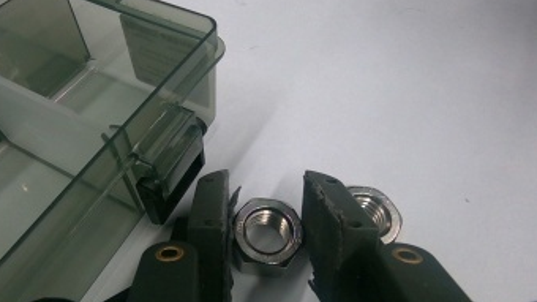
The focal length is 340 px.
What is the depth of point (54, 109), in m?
0.082
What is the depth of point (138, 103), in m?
0.140
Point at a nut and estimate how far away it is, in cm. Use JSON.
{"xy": [267, 225], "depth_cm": 9.9}
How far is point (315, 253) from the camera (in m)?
0.085
